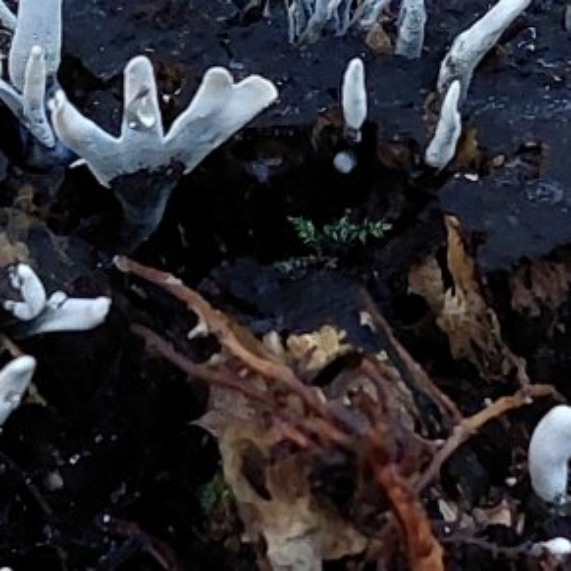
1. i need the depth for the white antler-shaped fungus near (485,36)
It's roughly 25.3 centimetres from the lens.
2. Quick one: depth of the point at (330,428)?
Maybe 22.1 centimetres.
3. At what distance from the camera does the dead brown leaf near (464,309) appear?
I'd estimate 24.9 centimetres.
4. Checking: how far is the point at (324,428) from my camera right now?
It's roughly 22.1 centimetres from the lens.
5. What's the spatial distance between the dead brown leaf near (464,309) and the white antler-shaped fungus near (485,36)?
approx 3.0 centimetres
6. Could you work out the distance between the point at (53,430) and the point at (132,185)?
~2.8 centimetres
